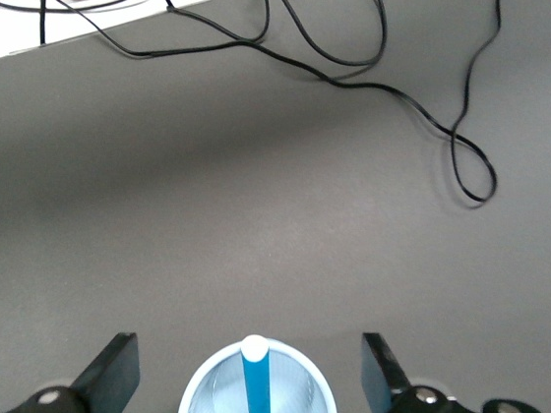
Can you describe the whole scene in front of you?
I'm looking at a plain grey surface with black cables looping across the top and right. At the bottom, a pale blue, round cup-like container with a white rim holds a blue stick with a white end, and my two dark gripper fingers are on either side of it. A bright white area shows in the top left corner.
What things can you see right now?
Black cables, a pale blue cup, a blue and white stick like a marker, gripper fingers, a grey surface.
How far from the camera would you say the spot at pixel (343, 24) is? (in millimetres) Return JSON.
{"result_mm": 428}
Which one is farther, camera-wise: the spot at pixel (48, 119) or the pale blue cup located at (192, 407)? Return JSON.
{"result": "spot at pixel (48, 119)"}
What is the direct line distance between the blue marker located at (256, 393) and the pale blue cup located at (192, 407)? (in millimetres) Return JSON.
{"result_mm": 37}
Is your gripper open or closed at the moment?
My gripper is open, with its two fingers spread apart.
